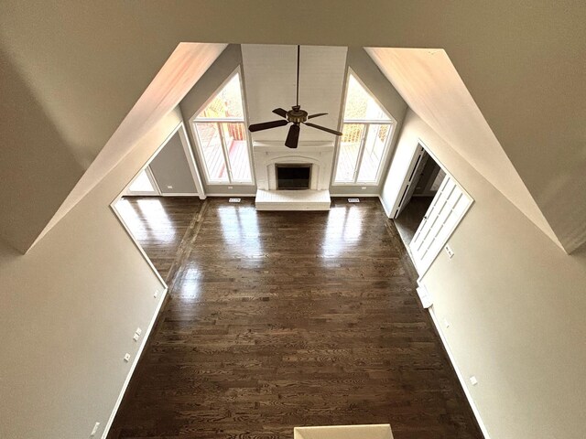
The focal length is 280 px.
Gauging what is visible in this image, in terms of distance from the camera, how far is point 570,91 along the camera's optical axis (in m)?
1.53

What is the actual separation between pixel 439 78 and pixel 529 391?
3.12 m

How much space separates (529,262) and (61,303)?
4.58m

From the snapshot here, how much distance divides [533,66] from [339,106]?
13.3 feet

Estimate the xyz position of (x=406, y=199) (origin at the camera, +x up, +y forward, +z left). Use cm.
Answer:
(43, 605, -248)

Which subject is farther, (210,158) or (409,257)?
(210,158)

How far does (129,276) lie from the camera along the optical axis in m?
3.85

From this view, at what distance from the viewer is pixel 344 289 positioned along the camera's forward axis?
4.91m

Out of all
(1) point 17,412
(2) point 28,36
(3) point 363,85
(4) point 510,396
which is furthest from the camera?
(3) point 363,85

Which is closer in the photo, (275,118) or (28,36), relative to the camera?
(28,36)

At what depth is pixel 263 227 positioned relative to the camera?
6.09 meters

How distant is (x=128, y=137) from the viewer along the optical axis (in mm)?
2488

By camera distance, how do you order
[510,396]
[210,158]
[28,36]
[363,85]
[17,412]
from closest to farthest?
[28,36] → [17,412] → [510,396] → [363,85] → [210,158]

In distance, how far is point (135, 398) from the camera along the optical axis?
143 inches

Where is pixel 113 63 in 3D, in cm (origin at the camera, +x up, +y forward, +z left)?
(92, 163, 106)

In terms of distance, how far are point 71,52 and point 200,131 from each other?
460cm

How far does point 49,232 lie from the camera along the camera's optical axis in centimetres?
251

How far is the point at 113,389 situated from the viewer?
3.46 meters

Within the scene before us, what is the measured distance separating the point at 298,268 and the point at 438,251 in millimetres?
2394

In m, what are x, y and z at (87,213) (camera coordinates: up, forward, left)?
(0.06, 3.00, 2.23)

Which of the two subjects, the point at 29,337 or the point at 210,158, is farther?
the point at 210,158

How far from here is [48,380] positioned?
253cm

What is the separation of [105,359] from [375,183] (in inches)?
238
